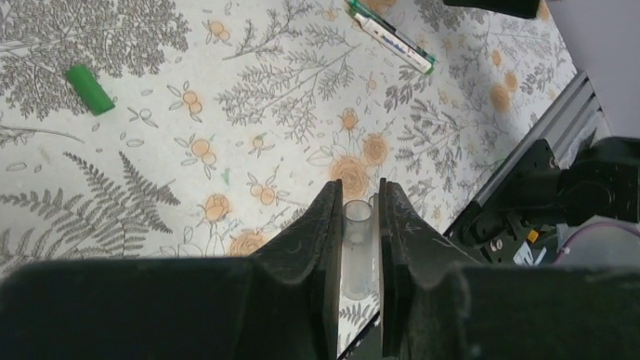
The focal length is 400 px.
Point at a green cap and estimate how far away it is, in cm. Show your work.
Position in the image: (81, 78)
Opposite edges: (72, 66), (104, 111)
Span in the image = √((104 − 72)² + (111 − 66)²) = 55 px
Actual span ≈ 3.2 cm
Depth = focal length × actual span ÷ span in the image = 400 × 3.2 ÷ 55 = 23.3 cm
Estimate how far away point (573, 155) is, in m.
0.604
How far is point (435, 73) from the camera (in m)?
0.449
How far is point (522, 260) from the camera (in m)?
0.483
